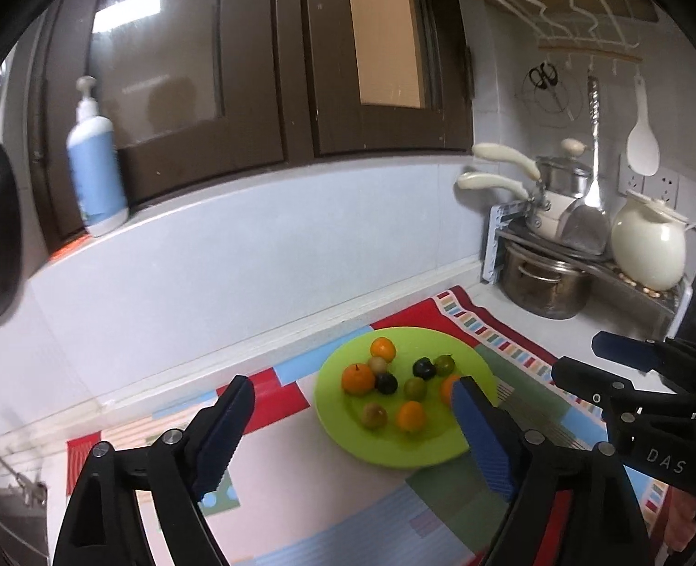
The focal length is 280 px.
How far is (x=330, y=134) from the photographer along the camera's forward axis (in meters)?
0.363

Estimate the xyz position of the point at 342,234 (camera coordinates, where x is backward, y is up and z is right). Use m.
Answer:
(-0.362, 0.063, -0.007)

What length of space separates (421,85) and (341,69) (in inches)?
6.83

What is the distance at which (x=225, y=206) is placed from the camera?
0.275 m

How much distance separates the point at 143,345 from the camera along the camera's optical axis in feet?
0.897

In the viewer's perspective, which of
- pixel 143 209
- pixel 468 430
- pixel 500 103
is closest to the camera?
pixel 468 430

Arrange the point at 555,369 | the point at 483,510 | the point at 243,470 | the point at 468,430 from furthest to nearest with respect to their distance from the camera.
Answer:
1. the point at 243,470
2. the point at 483,510
3. the point at 555,369
4. the point at 468,430

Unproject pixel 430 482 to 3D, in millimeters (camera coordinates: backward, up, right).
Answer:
(-215, -190, 79)

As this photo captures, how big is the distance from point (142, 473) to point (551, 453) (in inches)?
4.75

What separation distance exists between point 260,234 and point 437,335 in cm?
27.2

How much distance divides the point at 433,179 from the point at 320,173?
0.185 m

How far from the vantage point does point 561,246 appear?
1.229ft

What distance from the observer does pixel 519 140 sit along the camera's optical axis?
1.515 feet

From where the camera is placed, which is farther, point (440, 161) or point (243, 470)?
point (440, 161)

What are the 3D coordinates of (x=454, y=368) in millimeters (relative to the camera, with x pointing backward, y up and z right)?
(-333, -108, 137)

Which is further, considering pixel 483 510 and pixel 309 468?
pixel 309 468

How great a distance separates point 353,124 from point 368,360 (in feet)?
1.095

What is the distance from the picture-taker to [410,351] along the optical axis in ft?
1.233

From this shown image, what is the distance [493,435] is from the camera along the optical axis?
0.229 ft

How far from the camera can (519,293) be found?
445 millimetres

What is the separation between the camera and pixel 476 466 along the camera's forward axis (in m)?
0.221

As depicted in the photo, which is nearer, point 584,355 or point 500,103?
point 584,355

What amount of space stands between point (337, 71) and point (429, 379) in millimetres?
437
